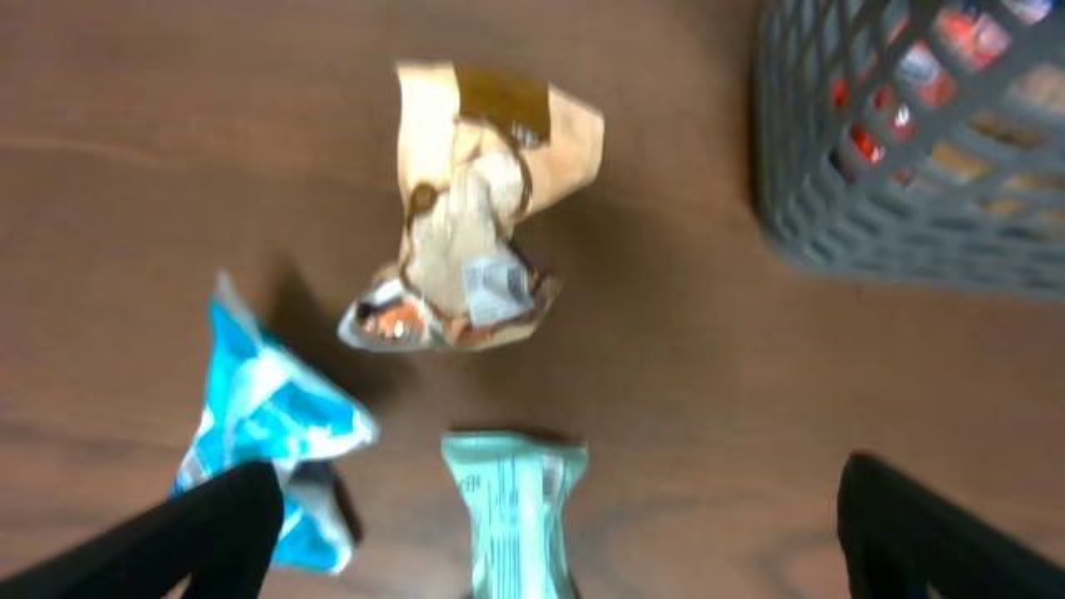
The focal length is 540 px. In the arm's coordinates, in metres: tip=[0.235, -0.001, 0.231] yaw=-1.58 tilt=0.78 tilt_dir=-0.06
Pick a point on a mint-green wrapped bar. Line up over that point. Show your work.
Mint-green wrapped bar: at (518, 509)
Where the gripper would land: (514, 486)
Gap right in the picture ≈ 0.002 m
Gap up in the picture ≈ -0.012 m
Picture right, in the arm's axes = (cos(yaw), sin(yaw)) = (cos(-1.58), sin(-1.58)) = (-0.009, -1.000)
Picture up, in the arm's axes = (-sin(yaw), cos(yaw)) = (1.000, -0.009)
Move = gap right × picture right + gap up × picture up = 0.002 × (-0.009, -1.000) + (-0.012) × (1.000, -0.009) = (-0.012, -0.002) m
Goal = tip + move = (0.235, -0.001) + (-0.012, -0.002) = (0.223, -0.003) m
Distance to move = √((-0.012)² + (-0.002)²) = 0.012 m
Already lined up (within 0.02 m)? 0.012 < 0.02, so yes
